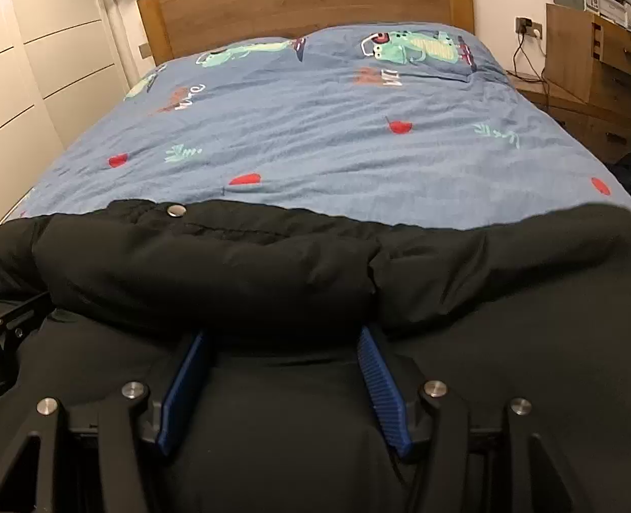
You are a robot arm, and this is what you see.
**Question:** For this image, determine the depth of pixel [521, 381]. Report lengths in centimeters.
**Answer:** Maybe 10.8 centimeters.

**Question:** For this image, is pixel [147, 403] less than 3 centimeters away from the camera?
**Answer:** No

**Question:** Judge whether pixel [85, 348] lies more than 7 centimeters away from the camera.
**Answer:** Yes

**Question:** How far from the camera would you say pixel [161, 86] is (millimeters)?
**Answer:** About 751 millimeters.

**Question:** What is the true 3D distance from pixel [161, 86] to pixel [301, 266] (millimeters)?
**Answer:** ~932 millimeters

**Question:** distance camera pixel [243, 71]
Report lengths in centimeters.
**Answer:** I'd say 73.6 centimeters.

